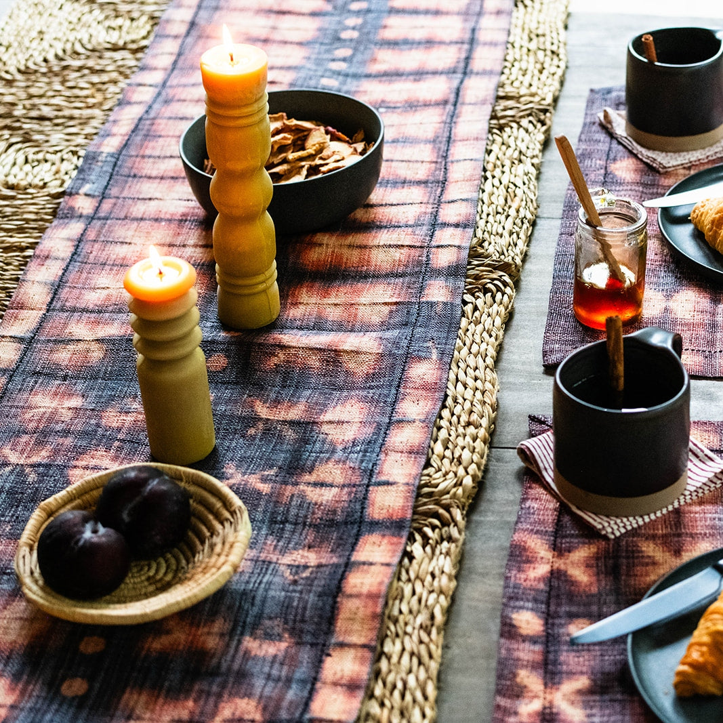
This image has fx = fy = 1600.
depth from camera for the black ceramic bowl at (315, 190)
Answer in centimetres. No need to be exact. 123 centimetres
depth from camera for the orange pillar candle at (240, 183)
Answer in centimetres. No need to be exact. 114 centimetres
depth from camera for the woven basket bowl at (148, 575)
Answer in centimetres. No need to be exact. 96 centimetres
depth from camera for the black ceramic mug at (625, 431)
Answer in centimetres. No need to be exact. 95 centimetres
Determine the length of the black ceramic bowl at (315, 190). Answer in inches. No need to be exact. 6 inches
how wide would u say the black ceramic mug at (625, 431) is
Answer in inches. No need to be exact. 3 inches
